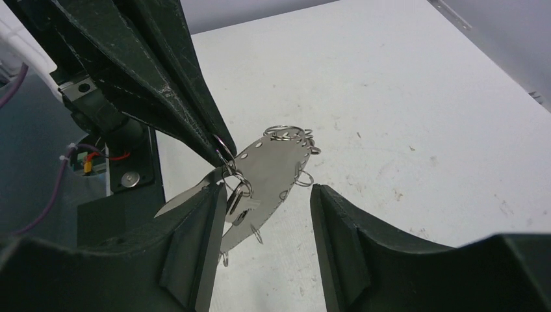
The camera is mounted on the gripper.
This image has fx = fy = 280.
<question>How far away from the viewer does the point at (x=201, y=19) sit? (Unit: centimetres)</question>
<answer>about 66.3 cm</answer>
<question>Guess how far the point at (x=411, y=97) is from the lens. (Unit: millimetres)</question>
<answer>about 546 mm</answer>
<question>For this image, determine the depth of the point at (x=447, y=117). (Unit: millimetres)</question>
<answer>about 518 mm</answer>
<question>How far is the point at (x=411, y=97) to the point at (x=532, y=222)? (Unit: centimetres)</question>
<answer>about 27.6 cm</answer>
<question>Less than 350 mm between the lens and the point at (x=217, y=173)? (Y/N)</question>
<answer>Y</answer>
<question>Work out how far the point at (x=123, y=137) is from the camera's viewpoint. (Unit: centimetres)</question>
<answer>about 45.4 cm</answer>
